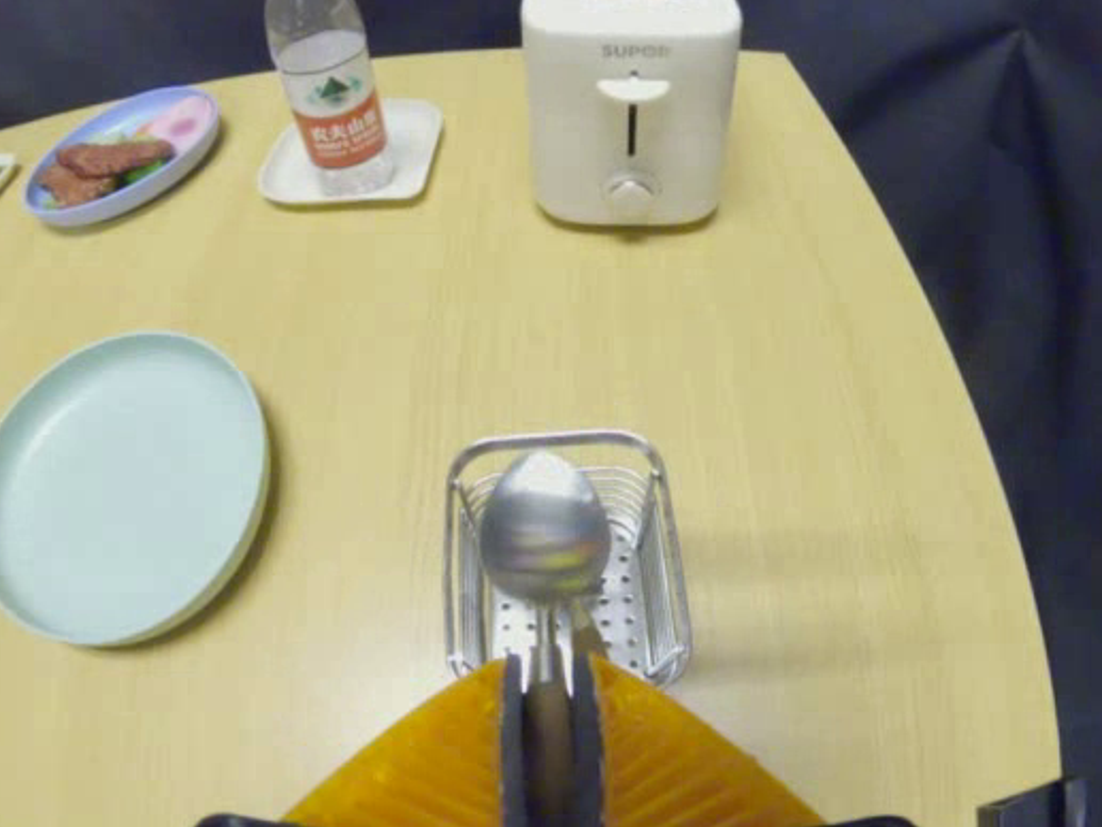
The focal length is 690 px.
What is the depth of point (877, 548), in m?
0.301
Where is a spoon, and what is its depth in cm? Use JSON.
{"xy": [548, 525], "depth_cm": 17.4}
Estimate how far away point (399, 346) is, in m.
0.394
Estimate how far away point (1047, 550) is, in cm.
73.1
